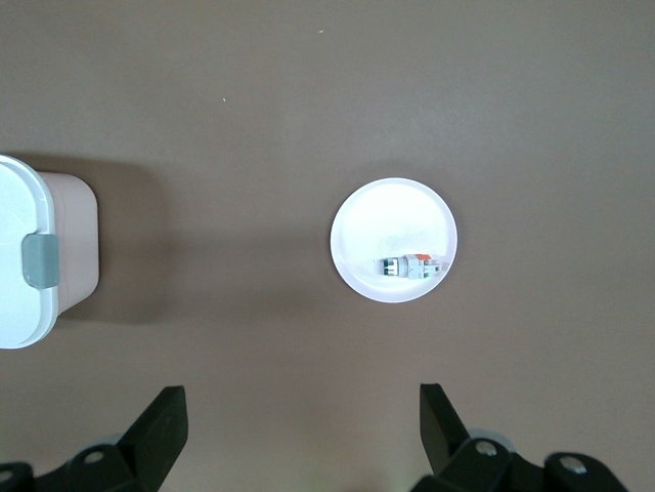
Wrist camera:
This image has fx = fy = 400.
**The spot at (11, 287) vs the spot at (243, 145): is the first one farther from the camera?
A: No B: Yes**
A

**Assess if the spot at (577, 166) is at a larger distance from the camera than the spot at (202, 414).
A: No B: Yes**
A

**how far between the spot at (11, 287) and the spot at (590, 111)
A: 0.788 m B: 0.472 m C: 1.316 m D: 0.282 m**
A

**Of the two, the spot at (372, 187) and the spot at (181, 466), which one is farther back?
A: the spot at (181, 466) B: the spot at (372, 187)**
A

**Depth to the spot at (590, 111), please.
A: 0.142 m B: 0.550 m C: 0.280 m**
B

